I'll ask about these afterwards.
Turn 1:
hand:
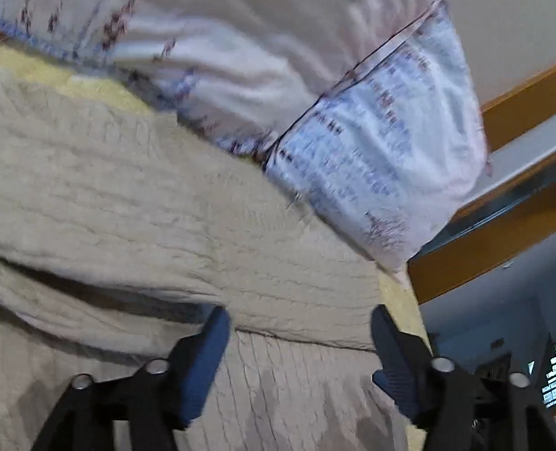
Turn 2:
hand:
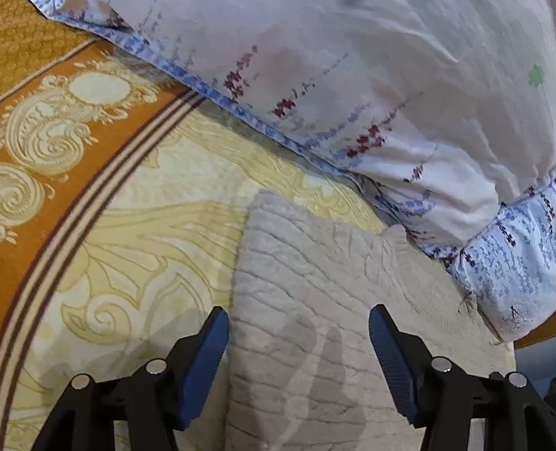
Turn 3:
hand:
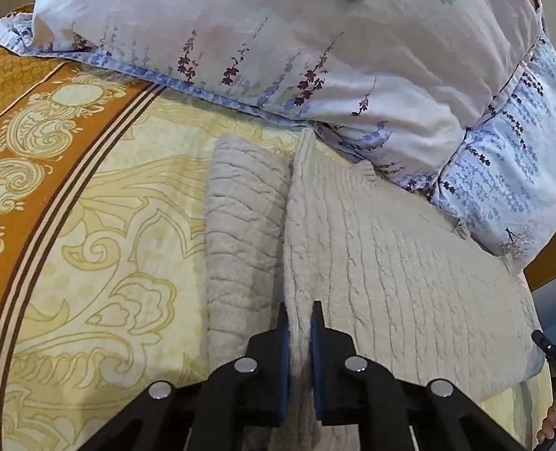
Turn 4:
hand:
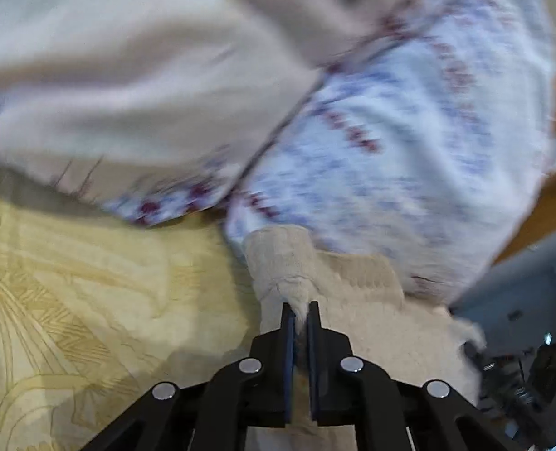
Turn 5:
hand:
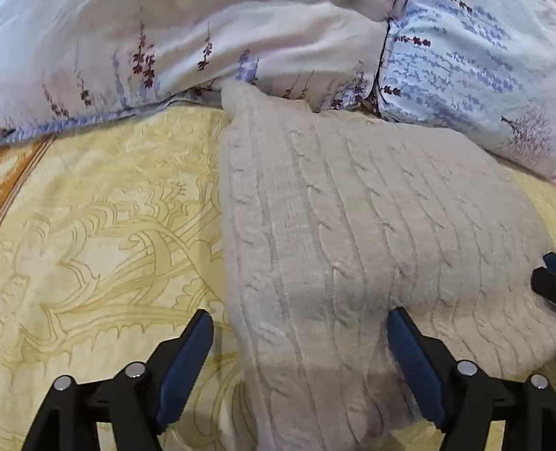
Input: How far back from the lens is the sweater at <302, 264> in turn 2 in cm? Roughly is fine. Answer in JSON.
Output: {"answer_cm": 16}
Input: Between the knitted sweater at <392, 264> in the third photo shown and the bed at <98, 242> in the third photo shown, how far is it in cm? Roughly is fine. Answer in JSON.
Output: {"answer_cm": 19}
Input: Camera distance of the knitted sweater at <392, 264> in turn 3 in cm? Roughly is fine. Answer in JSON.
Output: {"answer_cm": 19}
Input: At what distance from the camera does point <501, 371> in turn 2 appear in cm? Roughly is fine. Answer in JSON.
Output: {"answer_cm": 36}
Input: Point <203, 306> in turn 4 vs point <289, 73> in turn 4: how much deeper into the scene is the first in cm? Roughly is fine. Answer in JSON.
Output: {"answer_cm": 2}
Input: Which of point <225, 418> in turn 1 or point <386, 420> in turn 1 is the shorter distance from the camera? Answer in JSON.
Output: {"answer": "point <225, 418> in turn 1"}
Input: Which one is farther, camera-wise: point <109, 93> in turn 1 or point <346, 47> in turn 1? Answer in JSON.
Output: {"answer": "point <346, 47> in turn 1"}
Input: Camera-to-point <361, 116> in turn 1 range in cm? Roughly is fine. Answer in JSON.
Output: {"answer_cm": 32}
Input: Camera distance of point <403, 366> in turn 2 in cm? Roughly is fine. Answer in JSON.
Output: {"answer_cm": 7}
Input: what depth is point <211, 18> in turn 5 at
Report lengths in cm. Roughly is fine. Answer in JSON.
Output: {"answer_cm": 18}
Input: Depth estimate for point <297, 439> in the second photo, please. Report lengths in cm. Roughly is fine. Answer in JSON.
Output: {"answer_cm": 10}
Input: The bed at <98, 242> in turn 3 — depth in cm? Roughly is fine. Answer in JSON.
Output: {"answer_cm": 12}
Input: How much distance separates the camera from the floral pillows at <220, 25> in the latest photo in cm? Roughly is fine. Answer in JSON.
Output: {"answer_cm": 19}
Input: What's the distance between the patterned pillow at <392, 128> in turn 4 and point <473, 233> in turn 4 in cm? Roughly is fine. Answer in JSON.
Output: {"answer_cm": 14}
